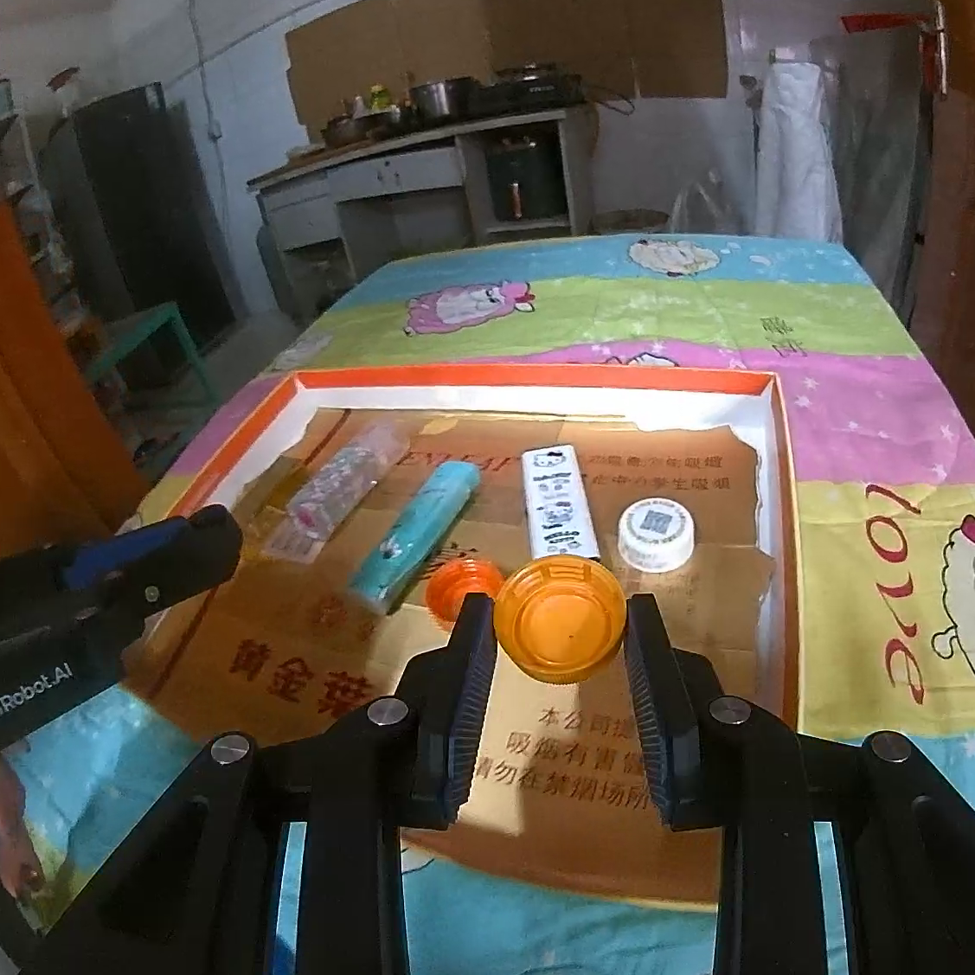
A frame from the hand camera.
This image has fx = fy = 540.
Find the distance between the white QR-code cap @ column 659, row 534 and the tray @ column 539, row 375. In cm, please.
12.0
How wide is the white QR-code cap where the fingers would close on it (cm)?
3.0
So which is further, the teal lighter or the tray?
tray
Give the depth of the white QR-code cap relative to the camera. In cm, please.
20.0
